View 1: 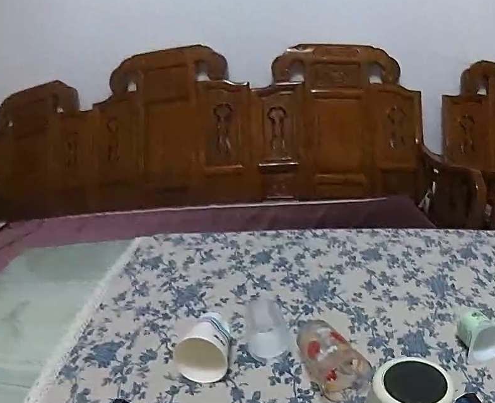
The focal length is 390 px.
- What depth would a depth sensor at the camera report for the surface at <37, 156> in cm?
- The surface at <37, 156> has a depth from the camera of 171 centimeters.
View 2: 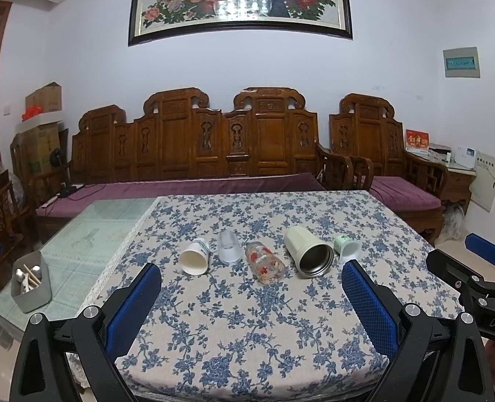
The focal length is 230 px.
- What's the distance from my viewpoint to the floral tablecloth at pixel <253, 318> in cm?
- The floral tablecloth at pixel <253, 318> sits 39 centimeters from the camera.
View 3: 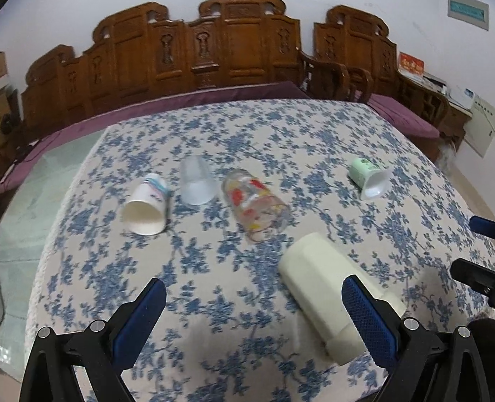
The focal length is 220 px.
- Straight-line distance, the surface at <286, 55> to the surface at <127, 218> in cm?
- In the real scene, the surface at <286, 55> and the surface at <127, 218> are separated by 134 centimeters, point to point.
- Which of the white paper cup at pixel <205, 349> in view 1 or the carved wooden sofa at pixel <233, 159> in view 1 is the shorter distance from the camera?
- Comparing the white paper cup at pixel <205, 349> in view 1 with the carved wooden sofa at pixel <233, 159> in view 1, the nearer to the camera is the white paper cup.
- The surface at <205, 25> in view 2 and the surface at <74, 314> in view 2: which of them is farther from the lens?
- Seen from the camera, of the surface at <205, 25> in view 2 and the surface at <74, 314> in view 2 the further one is the surface at <205, 25> in view 2.
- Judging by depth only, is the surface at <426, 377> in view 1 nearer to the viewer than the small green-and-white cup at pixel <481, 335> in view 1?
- Yes.
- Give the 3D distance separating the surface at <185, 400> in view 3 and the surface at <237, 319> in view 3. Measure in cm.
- distance from the surface at <185, 400> in view 3 to the surface at <237, 319> in view 3 is roughly 12 centimeters
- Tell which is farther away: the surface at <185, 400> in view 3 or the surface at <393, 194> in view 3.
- Of the surface at <185, 400> in view 3 and the surface at <393, 194> in view 3, the camera is farther from the surface at <393, 194> in view 3.
